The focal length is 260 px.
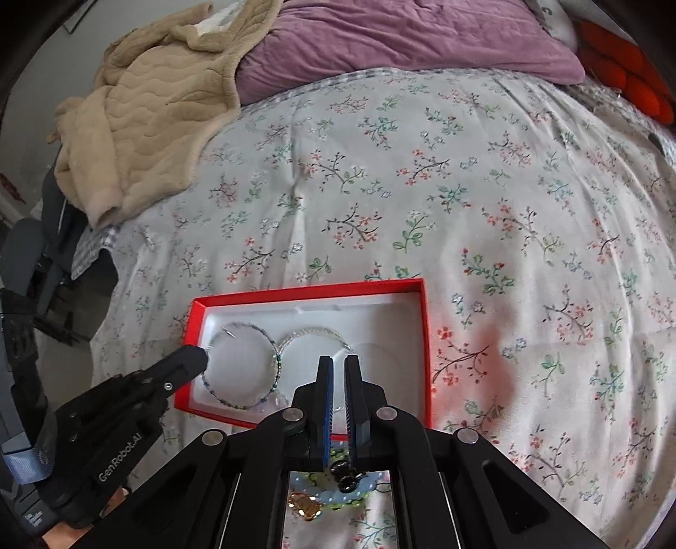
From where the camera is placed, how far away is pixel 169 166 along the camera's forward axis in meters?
0.398

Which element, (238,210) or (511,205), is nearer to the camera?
(511,205)

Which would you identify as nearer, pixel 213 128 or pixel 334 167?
pixel 334 167

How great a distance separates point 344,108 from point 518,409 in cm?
41.1

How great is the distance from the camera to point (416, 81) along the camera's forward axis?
299mm

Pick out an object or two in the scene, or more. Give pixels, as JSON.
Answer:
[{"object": "bangles", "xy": [245, 368]}]

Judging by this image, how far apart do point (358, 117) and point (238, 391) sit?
1.146 ft

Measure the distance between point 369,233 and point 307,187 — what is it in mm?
110

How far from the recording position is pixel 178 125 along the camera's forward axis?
0.430 meters

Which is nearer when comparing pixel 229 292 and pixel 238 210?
pixel 229 292

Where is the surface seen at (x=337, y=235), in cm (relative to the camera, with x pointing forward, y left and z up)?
(26.2, 0.2, 6.2)

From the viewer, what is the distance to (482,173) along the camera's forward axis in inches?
9.38

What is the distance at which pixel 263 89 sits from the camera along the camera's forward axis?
444mm

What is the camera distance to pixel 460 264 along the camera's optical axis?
0.710 ft

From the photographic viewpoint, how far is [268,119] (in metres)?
0.352

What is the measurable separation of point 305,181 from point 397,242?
149 mm

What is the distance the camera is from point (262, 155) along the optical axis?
0.328 m

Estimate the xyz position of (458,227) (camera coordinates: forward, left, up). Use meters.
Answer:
(0.227, -0.114, 0.066)
